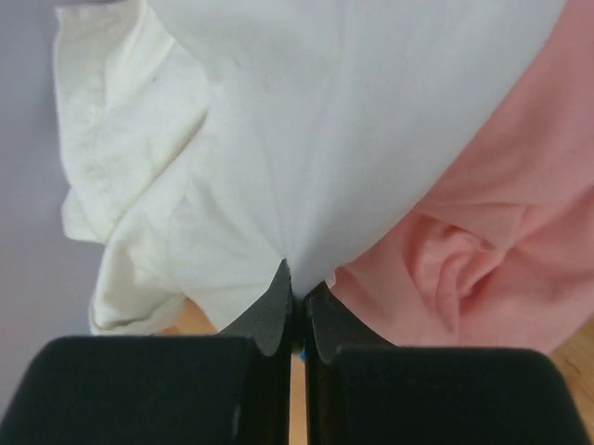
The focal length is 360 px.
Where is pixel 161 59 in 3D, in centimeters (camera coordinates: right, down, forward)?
(-6.8, -7.9, 17.2)

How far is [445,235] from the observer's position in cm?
16.8

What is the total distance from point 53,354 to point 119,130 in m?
0.175

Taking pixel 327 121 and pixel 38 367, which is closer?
pixel 38 367

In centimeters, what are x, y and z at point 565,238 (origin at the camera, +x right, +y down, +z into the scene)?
(11.4, 0.6, 15.6)

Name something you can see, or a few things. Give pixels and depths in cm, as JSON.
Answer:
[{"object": "cream shirt", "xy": [279, 121], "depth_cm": 15.8}, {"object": "salmon shirt", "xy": [501, 233], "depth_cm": 15.6}]

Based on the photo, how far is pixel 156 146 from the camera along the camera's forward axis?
17.9 cm

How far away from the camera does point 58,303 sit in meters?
0.295

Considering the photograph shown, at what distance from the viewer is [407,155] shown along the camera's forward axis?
0.145m

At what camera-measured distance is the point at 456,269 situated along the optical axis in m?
0.175

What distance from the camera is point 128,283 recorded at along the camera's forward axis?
205 mm

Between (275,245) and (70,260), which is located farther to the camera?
(70,260)

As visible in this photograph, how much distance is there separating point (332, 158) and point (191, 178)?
0.073 m

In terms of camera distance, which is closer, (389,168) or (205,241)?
(389,168)

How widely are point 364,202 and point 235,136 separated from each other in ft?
0.219

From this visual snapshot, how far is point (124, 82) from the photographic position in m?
0.178

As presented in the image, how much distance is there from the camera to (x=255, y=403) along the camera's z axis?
0.041 m

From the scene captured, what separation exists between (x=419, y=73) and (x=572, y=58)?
0.166 feet
